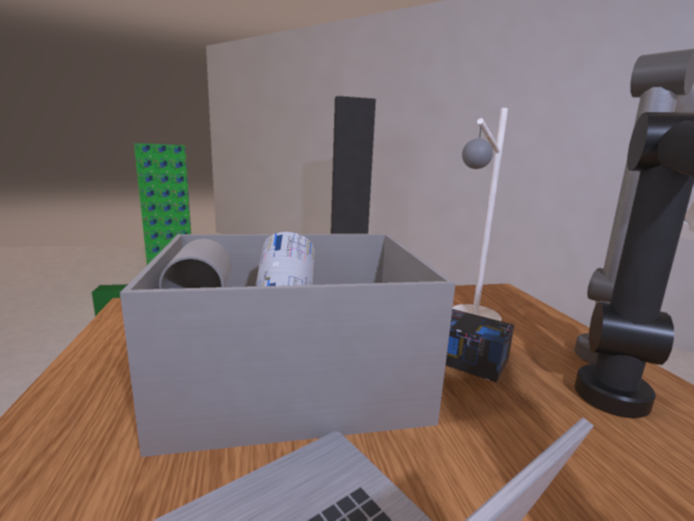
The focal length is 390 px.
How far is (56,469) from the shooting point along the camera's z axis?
1.528 ft

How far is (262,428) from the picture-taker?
51.2 cm

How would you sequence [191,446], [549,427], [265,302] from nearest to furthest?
[265,302] → [191,446] → [549,427]

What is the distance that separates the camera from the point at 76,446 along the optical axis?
0.50m

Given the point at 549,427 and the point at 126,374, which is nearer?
the point at 549,427

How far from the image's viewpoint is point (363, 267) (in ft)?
2.60

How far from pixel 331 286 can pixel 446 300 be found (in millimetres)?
155

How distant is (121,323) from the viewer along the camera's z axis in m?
0.84

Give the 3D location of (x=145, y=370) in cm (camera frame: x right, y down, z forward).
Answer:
(-23.8, 12.9, 45.9)

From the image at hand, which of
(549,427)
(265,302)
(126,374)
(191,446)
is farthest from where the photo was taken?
(126,374)

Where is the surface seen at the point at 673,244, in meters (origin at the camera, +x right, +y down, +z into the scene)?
(0.465, -0.023, 0.554)

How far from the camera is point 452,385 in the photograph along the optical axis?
2.188 feet

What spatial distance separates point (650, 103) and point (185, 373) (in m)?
0.81

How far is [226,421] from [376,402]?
19.8 cm

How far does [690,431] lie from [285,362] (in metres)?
0.61

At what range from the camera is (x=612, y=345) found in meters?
0.59

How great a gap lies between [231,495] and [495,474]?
1.045ft

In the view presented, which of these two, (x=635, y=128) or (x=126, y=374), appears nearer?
(x=635, y=128)

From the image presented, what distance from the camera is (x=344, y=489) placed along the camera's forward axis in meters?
0.44

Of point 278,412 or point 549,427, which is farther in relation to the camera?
point 549,427

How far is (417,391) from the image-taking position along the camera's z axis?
0.55 meters

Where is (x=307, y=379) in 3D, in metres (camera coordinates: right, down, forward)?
(-0.051, 0.154, 0.505)

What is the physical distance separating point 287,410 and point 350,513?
148 mm
